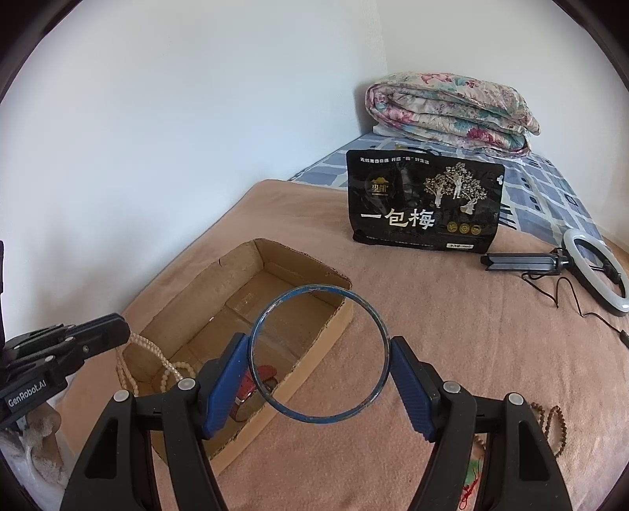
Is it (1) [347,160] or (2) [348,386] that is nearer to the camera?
(2) [348,386]

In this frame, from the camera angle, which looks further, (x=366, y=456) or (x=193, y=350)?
(x=193, y=350)

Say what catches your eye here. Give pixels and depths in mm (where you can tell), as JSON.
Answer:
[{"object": "small tripod", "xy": [594, 271]}, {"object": "folded floral quilt", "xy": [452, 110], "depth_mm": 672}, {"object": "open cardboard box", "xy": [307, 354], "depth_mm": 197}, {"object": "blue bangle", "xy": [315, 291]}, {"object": "black snack bag", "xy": [425, 204], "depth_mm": 317}, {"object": "brown bead bracelet", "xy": [554, 425]}]

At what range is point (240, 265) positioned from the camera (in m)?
0.324

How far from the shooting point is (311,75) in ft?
1.882

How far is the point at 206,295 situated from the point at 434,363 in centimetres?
28.9

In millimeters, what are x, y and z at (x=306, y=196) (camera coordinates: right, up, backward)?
(-22, 166, -507)

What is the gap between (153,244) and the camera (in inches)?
15.29

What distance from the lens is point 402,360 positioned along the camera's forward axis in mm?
94

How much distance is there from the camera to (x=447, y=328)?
0.254m

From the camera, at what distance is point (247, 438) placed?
6.93 inches

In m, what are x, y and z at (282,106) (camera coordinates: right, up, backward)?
(-0.092, 0.456, -0.543)

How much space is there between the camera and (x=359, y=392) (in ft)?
0.723

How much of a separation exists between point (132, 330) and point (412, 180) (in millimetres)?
492

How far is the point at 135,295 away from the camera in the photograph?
0.375m

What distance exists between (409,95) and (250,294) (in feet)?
3.105

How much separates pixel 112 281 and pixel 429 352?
51.3cm

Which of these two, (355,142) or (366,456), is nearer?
(366,456)
